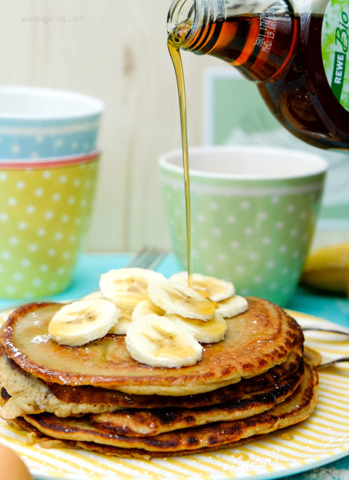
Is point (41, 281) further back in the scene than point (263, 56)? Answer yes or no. Yes.
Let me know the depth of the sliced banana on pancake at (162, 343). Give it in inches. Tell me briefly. Around 15.2 in.
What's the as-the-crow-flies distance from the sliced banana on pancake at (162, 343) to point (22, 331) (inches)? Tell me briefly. Roughly 2.7 in.
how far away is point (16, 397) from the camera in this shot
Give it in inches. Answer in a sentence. I'd estimate 14.9 in.
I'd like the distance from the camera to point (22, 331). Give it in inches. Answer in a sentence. The depth is 16.3 in.
